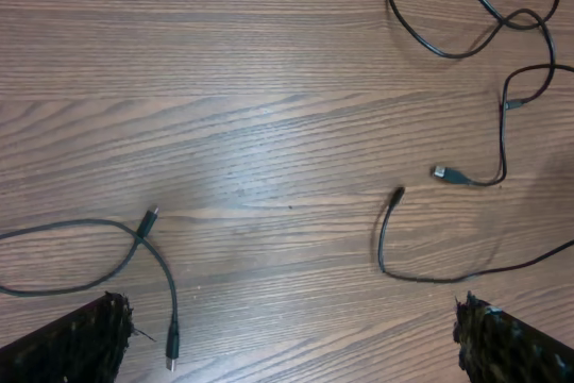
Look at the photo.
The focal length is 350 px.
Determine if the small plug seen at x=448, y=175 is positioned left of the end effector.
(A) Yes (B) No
(B) No
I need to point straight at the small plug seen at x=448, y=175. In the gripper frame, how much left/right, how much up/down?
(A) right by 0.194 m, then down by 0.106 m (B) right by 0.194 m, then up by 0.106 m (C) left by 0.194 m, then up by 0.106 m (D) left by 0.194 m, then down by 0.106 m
(A) right by 0.194 m, then down by 0.106 m
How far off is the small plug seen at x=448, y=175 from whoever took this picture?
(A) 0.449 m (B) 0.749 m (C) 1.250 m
(A) 0.449 m
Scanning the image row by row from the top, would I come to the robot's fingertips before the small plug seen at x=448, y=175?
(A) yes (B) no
(B) no
